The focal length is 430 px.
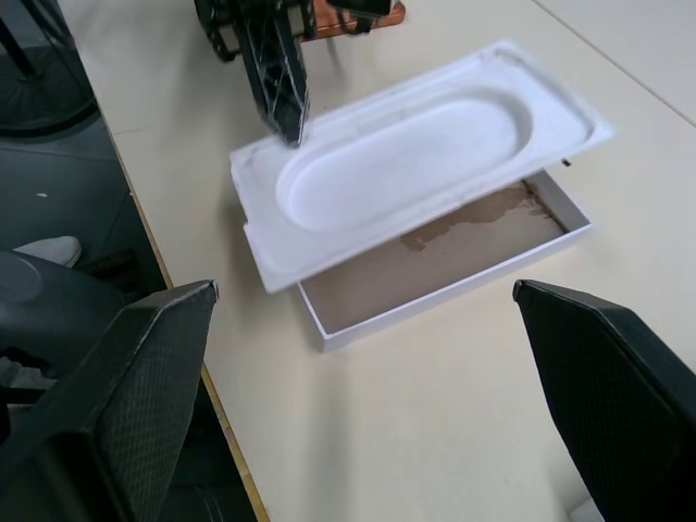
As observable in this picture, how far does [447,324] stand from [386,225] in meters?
0.07

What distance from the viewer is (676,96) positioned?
0.36 m

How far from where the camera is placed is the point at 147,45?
1.214 feet

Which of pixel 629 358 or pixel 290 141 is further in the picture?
pixel 290 141

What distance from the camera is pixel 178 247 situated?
26.5cm

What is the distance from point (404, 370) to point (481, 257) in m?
0.09

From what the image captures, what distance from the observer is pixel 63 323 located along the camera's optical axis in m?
0.41

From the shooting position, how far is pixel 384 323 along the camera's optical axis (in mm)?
242

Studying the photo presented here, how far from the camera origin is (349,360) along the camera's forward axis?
235 mm

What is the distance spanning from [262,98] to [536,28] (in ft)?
1.06

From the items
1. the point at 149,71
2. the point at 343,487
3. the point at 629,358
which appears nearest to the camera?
the point at 629,358

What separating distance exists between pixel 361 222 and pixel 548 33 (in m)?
0.32

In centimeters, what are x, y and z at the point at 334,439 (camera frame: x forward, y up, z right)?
(21.5, -9.0, -0.4)

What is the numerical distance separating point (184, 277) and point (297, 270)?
8.1 centimetres

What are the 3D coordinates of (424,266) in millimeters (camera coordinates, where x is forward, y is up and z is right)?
(260, -4, 49)

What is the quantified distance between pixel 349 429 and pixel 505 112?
0.19 metres

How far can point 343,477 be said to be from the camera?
20.6cm

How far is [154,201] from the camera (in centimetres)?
28.3

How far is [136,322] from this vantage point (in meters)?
0.07

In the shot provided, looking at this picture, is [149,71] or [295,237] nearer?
[295,237]

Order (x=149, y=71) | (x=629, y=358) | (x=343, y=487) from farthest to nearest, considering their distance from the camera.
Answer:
(x=149, y=71)
(x=343, y=487)
(x=629, y=358)

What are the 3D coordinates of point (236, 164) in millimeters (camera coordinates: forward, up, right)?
(247, 55, -61)

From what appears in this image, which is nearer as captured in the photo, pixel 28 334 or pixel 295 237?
pixel 295 237
